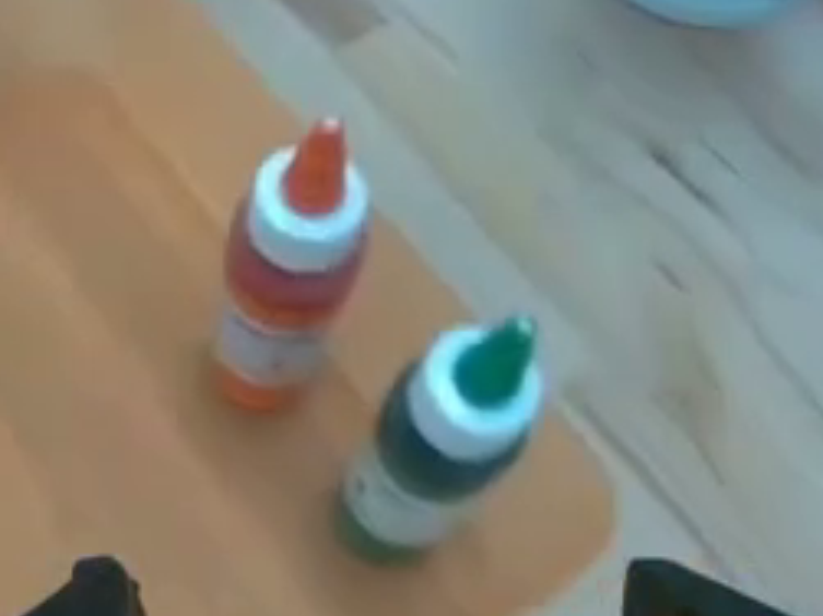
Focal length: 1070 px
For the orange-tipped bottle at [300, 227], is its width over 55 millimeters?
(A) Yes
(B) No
B
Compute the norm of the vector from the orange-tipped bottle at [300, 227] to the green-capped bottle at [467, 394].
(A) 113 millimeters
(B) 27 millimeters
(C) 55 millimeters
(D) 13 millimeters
C
